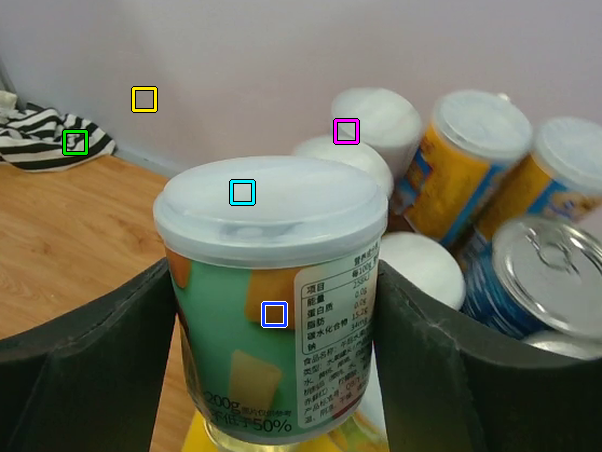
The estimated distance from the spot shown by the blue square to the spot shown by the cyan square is 3 centimeters.
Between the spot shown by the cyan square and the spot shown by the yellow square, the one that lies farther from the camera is the spot shown by the yellow square.
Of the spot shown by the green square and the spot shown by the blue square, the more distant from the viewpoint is the spot shown by the green square.
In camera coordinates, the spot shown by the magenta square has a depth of 29 centimeters.
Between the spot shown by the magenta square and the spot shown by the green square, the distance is 75 centimeters.
